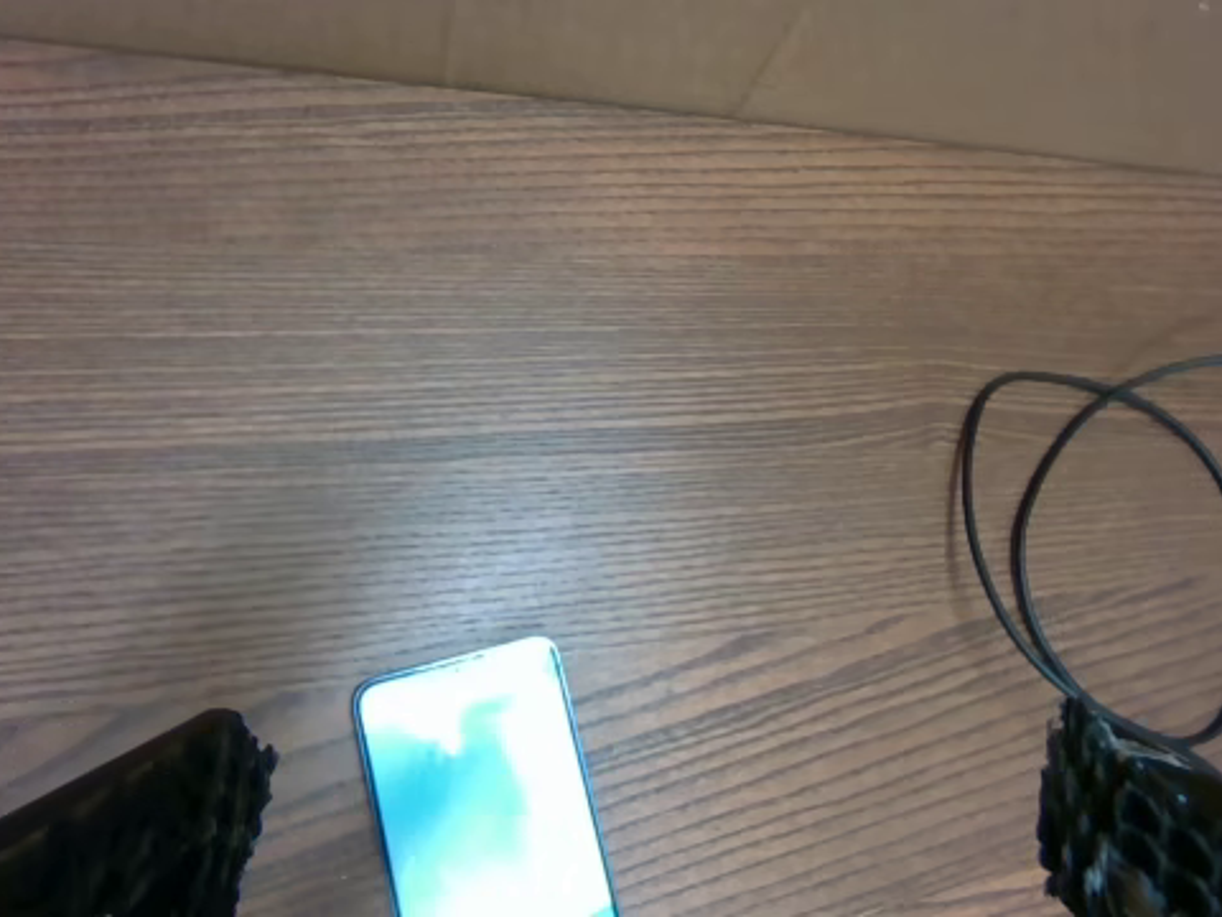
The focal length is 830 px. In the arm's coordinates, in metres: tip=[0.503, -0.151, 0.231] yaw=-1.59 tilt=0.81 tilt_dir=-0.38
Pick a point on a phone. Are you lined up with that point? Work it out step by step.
Phone: at (469, 742)
Where the gripper would land if lowered straight down: (440, 716)
Offset right in the image ≈ 0.011 m
Offset up in the image ≈ -0.009 m
Image right, in the arm's axes = (cos(yaw), sin(yaw)) = (cos(-1.59), sin(-1.59)) = (-0.019, -1.000)
Image up, in the arm's axes = (-sin(yaw), cos(yaw)) = (1.000, -0.019)
Move = offset right × image right + offset up × image up = 0.011 × (-0.019, -1.000) + (-0.009) × (1.000, -0.019) = (-0.009, -0.011) m
Target = tip + move = (0.503, -0.151) + (-0.009, -0.011) = (0.494, -0.162) m
Distance to move = √((-0.009)² + (-0.011)²) = 0.014 m
Lined up (within 0.02 m)? 0.014 < 0.02, so yes
